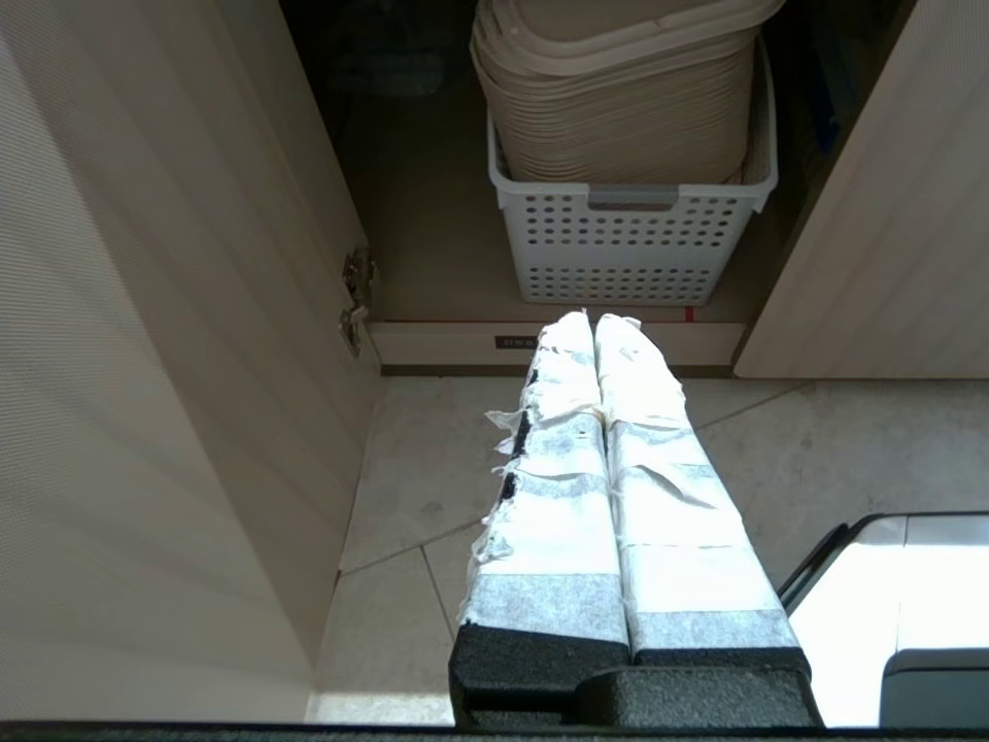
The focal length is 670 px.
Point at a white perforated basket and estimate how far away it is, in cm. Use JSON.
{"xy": [634, 243], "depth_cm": 65.1}
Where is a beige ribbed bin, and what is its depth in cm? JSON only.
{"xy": [618, 93], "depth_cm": 53.1}
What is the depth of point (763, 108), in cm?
61.2
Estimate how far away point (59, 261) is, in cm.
27.6
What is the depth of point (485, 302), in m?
0.77
